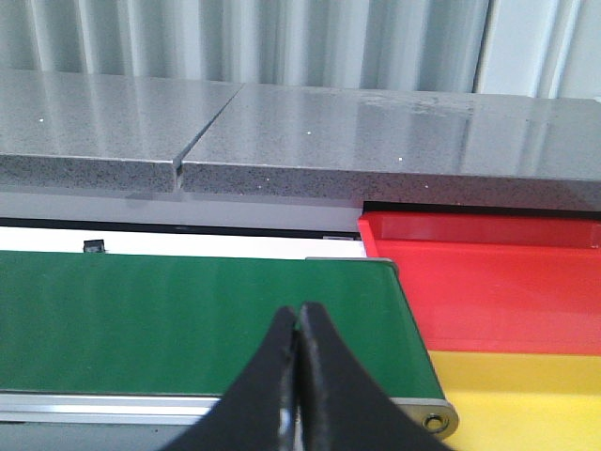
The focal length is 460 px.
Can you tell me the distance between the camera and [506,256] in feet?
1.766

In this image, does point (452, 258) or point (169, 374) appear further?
point (452, 258)

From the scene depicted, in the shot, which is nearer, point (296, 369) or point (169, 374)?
point (296, 369)

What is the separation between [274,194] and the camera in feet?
1.756

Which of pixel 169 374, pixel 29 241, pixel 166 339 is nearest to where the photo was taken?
pixel 169 374

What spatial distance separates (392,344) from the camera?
288mm

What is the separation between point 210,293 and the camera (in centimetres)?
33.0

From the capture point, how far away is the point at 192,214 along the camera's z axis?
0.562m

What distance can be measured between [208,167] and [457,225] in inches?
11.80

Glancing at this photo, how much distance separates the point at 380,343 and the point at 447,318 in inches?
6.37

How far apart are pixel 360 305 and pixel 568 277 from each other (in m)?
0.304

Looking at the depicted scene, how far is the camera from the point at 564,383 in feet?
1.112

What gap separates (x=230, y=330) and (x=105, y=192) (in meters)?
0.324

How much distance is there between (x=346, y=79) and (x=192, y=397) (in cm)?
85.9

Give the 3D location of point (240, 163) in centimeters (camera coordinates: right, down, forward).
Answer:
(-6.4, -5.8, 52.2)

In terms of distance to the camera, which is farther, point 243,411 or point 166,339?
point 166,339

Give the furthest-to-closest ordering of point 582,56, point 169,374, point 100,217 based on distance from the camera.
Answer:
1. point 582,56
2. point 100,217
3. point 169,374

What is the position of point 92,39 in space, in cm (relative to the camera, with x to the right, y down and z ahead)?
(-42.6, -36.4, 97.0)

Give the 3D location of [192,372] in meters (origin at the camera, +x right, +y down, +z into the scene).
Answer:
(-0.059, 0.088, 0.260)

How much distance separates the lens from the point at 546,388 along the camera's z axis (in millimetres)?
339

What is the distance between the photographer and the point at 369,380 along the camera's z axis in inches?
3.15

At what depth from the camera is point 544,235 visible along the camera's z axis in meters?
0.557

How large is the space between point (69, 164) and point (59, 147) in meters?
0.035
